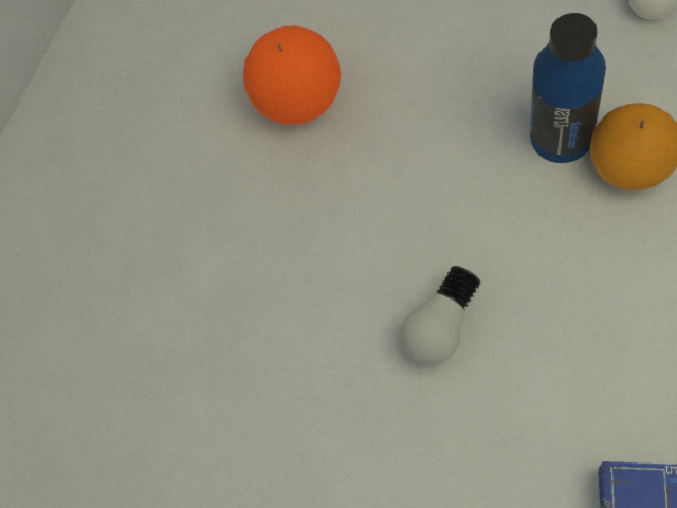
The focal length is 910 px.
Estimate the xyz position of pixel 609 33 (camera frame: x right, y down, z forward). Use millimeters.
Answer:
(225, -183, 759)

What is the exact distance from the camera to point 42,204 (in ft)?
2.606

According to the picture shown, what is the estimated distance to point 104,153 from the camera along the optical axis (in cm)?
80.2

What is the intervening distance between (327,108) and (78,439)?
0.334 meters

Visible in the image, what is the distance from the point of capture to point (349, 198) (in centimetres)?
74.5

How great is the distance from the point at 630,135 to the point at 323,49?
0.246 meters

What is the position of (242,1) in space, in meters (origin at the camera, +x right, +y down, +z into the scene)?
(-0.089, -0.234, 0.837)

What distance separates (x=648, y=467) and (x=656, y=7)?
36.3cm

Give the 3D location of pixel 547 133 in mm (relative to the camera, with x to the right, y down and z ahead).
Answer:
(157, -91, 688)

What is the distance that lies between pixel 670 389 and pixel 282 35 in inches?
15.62

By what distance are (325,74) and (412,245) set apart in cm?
15.3

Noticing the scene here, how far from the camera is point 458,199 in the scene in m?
0.728

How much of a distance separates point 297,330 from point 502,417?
17.0 centimetres

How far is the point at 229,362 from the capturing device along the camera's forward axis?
711mm

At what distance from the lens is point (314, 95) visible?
725mm

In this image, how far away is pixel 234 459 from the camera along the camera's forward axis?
0.682 m

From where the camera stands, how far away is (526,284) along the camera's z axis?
69.3 centimetres

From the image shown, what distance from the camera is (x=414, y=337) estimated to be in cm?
65.2
